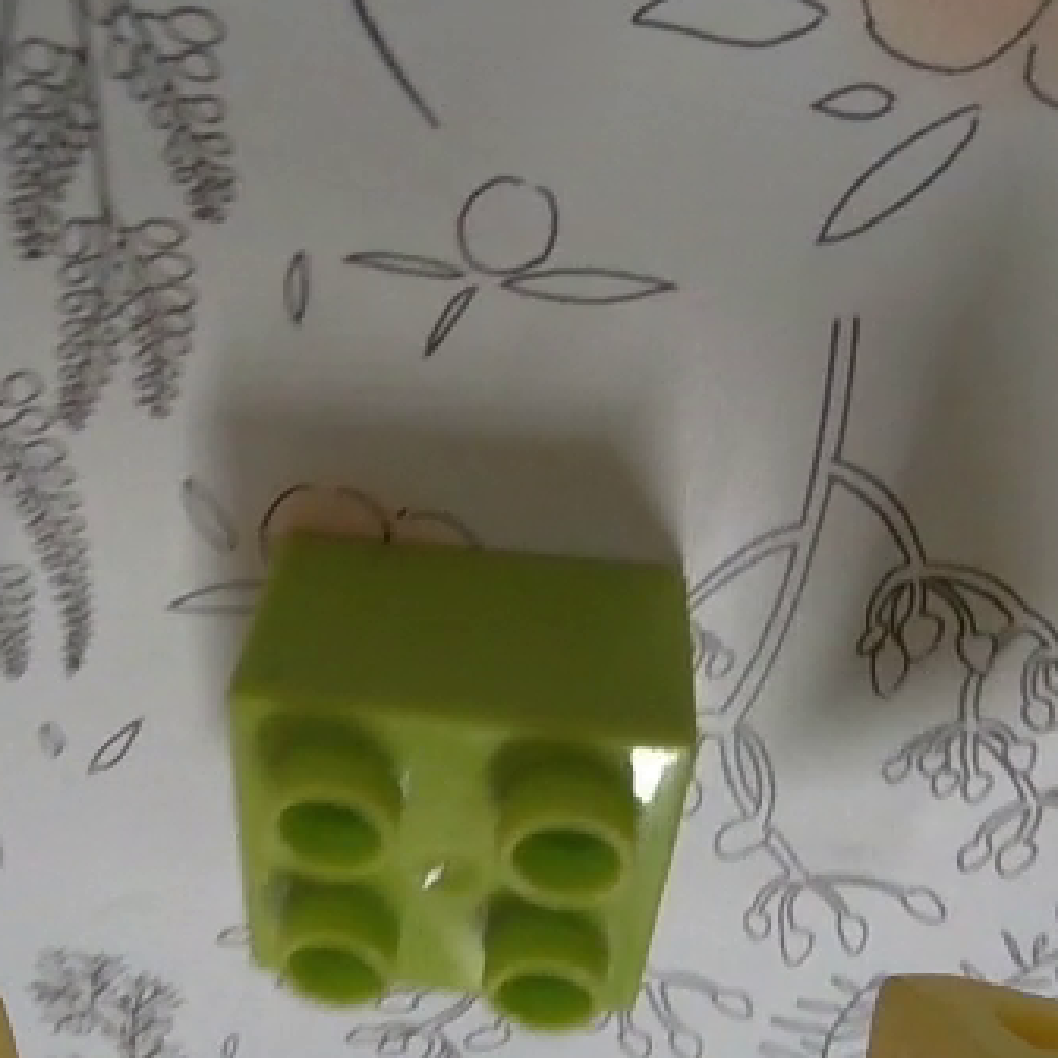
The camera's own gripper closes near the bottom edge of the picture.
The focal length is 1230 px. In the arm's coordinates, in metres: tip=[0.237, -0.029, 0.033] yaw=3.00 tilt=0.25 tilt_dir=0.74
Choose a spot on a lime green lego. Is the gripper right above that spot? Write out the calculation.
Lime green lego: pixel (464, 728)
Going straight down, the gripper lands at: (448, 1004)
Error right in the image ≈ 0.001 m
Error up in the image ≈ 0.028 m
Image right, in the arm's axes = (cos(yaw), sin(yaw)) = (cos(3.00), sin(3.00)) = (-0.990, 0.141)
Image up, in the arm's axes = (-sin(yaw), cos(yaw)) = (-0.141, -0.990)
Move = error right × image right + error up × image up = 0.001 × (-0.990, 0.141) + 0.028 × (-0.141, -0.990) = (-0.005, -0.028) m
Target = tip + move = (0.237, -0.029) + (-0.005, -0.028) = (0.232, -0.057) m
Length of the move = √((-0.005)² + (-0.028)²) = 0.028 m
Lined up (within 0.02 m)? 0.028 ≥ 0.02, so no
